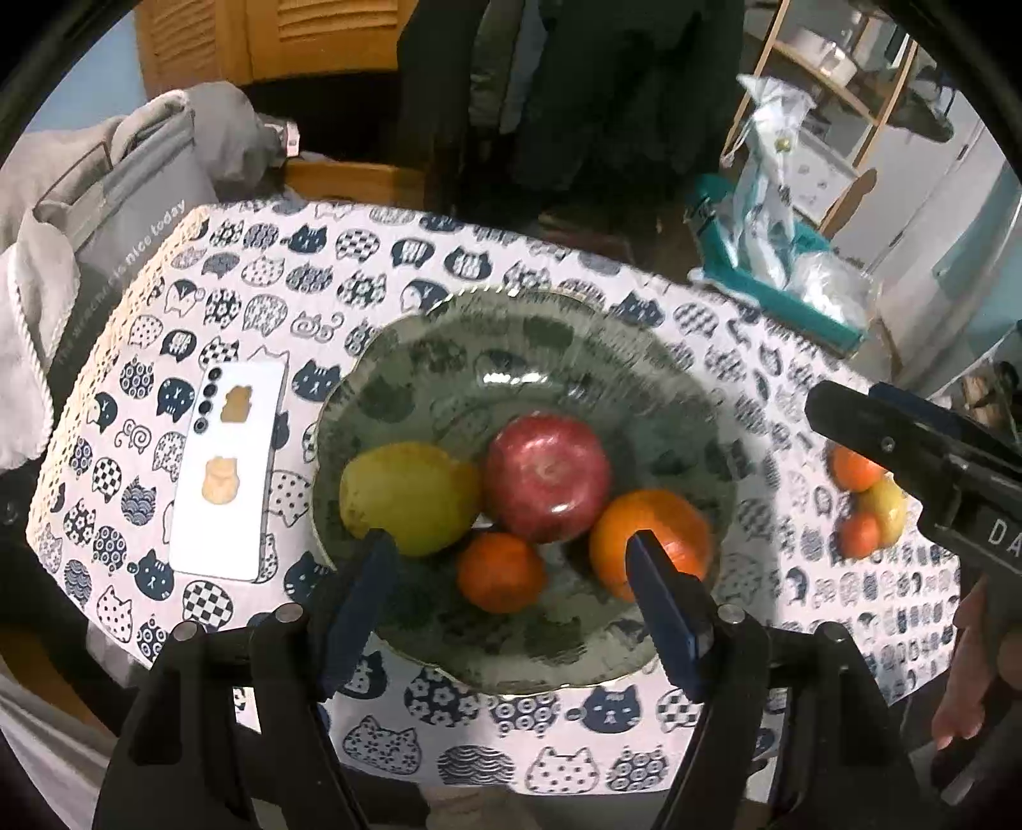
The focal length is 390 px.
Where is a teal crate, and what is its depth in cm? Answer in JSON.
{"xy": [711, 191], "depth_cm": 48.8}
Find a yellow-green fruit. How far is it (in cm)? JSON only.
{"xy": [406, 488], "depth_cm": 18.1}
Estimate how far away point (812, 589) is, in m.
0.24
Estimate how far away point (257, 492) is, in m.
0.21
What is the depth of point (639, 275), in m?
0.33
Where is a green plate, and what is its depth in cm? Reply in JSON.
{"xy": [445, 376], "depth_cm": 27.9}
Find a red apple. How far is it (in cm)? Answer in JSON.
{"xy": [548, 468], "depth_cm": 19.4}
